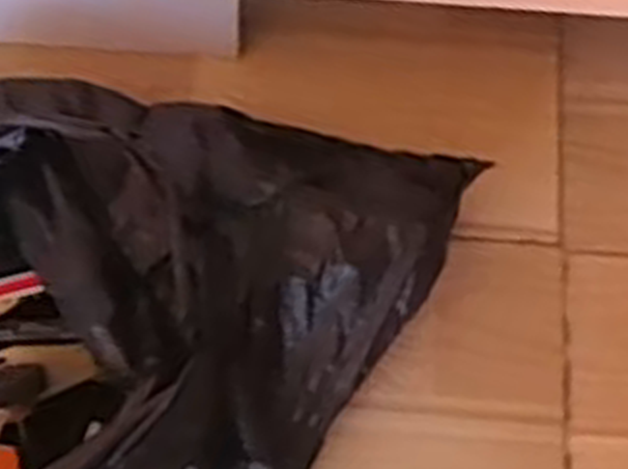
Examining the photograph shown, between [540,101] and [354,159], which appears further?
[540,101]

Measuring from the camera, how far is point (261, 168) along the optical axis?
0.546 m

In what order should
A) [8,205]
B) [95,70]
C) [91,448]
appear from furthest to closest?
[95,70] > [8,205] > [91,448]

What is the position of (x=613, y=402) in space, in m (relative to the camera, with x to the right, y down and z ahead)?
(0.134, 0.075, 0.581)

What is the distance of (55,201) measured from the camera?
1.682 feet

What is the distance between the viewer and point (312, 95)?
2.111 feet

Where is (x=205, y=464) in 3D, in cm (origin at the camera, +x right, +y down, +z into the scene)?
(-4.3, 9.1, 50.6)

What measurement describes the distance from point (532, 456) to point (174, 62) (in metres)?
0.259

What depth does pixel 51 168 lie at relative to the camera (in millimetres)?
519

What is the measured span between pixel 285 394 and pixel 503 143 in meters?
0.183

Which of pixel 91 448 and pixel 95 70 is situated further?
pixel 95 70

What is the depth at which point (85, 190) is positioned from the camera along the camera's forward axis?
509 mm

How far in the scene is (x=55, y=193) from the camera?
1.687 feet

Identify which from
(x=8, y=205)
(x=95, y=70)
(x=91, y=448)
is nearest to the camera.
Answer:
(x=91, y=448)

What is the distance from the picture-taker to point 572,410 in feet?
1.897

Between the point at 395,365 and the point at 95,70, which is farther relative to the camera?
the point at 95,70

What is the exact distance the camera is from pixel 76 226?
50.5 centimetres

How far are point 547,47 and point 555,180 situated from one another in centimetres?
7.2

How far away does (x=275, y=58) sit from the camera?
64.7 centimetres

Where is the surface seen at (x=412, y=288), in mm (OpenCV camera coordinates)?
(42, 23, 547)

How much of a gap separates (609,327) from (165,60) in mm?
252

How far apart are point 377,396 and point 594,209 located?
0.142 m

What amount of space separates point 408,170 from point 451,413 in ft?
0.362
